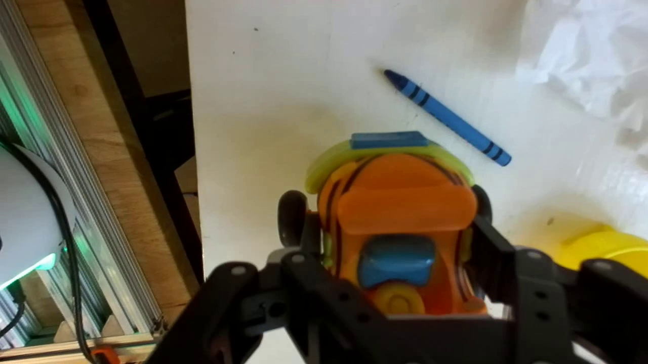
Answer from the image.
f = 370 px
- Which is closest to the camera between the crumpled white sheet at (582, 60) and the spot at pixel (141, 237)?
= crumpled white sheet at (582, 60)
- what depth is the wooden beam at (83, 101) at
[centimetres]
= 40
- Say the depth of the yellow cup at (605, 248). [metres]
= 0.21
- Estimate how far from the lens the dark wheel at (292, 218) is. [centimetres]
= 17
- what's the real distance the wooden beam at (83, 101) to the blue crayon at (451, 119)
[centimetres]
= 39
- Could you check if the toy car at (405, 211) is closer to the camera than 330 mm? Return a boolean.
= true
